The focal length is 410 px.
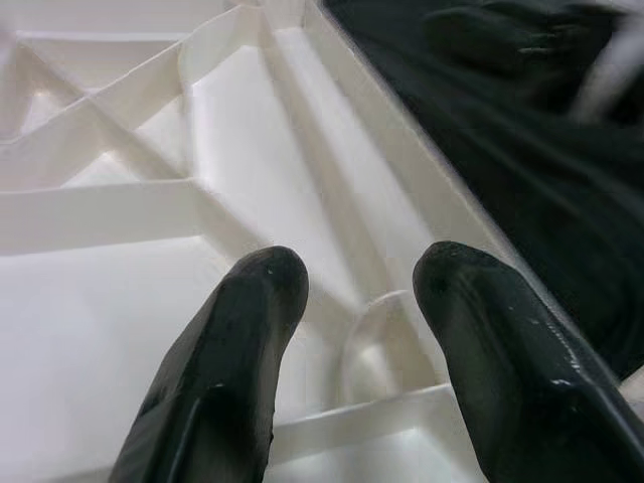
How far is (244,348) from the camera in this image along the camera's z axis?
0.06 m

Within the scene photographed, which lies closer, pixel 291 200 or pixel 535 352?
pixel 535 352

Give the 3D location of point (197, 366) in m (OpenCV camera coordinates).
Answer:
(-0.018, 0.018, 0.059)

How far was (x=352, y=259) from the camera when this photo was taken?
152mm

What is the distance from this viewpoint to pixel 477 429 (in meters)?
0.07

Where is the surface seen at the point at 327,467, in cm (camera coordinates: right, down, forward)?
(0.1, 5.9, 10.7)

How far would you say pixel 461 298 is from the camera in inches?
2.89

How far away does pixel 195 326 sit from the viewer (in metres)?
0.07

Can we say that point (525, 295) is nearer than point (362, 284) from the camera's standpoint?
Yes

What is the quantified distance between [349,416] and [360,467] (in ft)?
0.05

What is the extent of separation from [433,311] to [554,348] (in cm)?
3.1

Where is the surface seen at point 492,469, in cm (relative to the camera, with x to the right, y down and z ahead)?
(2.7, 3.6, 6.4)

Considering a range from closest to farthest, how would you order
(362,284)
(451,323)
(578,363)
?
(578,363)
(451,323)
(362,284)

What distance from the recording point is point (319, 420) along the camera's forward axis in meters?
0.11

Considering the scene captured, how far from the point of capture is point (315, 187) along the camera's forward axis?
178 millimetres

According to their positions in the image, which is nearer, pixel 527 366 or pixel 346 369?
pixel 527 366

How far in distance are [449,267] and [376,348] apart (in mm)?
58

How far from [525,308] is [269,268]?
47 mm

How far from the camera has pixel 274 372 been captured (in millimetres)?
73

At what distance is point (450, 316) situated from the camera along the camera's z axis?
0.08 m

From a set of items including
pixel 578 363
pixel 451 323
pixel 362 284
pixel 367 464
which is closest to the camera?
pixel 578 363

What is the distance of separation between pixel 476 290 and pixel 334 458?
0.07 m

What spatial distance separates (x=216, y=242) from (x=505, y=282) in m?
0.11
